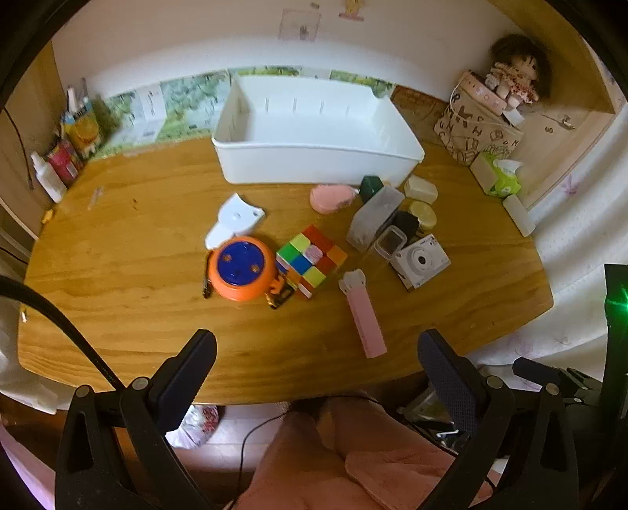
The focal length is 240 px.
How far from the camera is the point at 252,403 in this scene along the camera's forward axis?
222mm

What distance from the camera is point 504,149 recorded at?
1.392 ft

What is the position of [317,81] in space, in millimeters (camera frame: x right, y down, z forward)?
(6, -364, 385)

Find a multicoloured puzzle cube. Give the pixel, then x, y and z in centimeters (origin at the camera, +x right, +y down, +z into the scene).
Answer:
[312,260], at (-0.2, -0.2, 24.5)

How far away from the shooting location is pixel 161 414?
0.180ft

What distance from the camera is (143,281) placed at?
252 mm

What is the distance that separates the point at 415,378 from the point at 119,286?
1.12 metres

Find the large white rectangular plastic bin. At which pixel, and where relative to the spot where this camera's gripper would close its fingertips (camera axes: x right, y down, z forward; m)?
(314, 133), offset (0.000, -0.282, 0.287)

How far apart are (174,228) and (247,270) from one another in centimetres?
14.1

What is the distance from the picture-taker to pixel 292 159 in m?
0.30

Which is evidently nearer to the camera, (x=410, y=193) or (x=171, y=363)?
(x=171, y=363)

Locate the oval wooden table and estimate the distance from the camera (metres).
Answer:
[118, 306], 0.231 metres

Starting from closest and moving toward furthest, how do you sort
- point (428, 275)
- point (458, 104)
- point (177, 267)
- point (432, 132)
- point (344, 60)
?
point (177, 267), point (428, 275), point (344, 60), point (458, 104), point (432, 132)

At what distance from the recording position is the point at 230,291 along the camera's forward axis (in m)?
0.24

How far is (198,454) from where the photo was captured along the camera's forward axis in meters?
0.66

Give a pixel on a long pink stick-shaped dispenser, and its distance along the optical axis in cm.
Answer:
(363, 310), 26.7 cm

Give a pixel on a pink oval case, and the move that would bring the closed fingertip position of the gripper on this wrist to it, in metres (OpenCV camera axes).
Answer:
[332, 198], offset (0.026, -0.126, 0.204)

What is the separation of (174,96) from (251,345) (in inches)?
20.23

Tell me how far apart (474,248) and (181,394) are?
0.46 metres

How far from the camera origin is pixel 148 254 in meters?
0.27

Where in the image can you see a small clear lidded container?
(389, 243)

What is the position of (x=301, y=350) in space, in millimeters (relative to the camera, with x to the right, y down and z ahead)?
(-14, 99, 255)

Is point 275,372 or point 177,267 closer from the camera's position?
point 275,372
